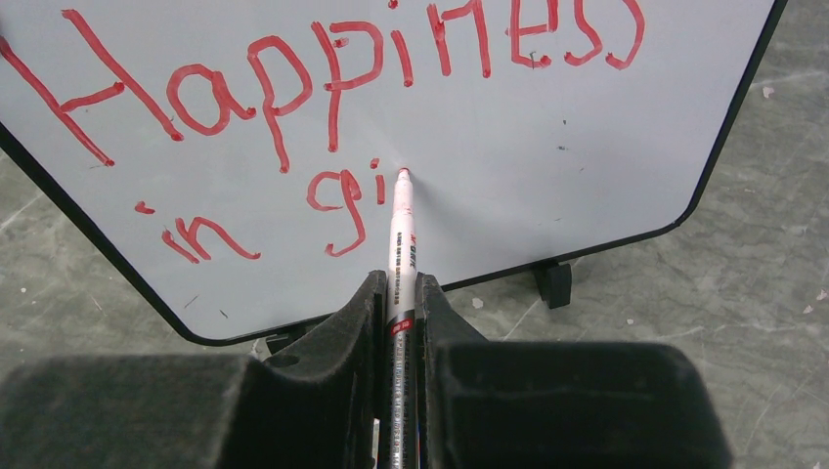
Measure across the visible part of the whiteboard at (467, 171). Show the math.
Real size ≈ 30.4 cm
Endpoints: (29, 171), (706, 171)
Apparent size = 706 − 29 = 677 px
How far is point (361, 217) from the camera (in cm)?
20.0
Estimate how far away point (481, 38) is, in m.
0.16
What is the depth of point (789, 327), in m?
0.27
